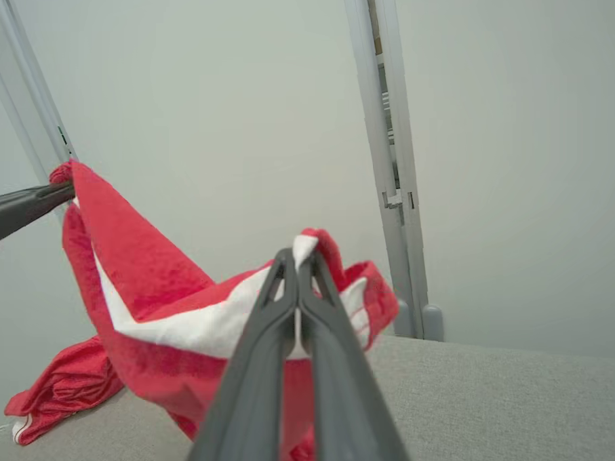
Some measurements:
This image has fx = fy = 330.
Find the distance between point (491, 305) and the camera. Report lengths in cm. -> It's 69.3cm away.
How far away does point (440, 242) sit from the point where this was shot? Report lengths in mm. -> Approximately 690mm.
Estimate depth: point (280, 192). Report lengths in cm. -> It's roughly 81.2cm from the lens.
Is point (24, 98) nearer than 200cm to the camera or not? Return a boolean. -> True
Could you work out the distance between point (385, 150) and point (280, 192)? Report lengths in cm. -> Approximately 26.8cm.
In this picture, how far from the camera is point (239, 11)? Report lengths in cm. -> Looks like 68.6cm.
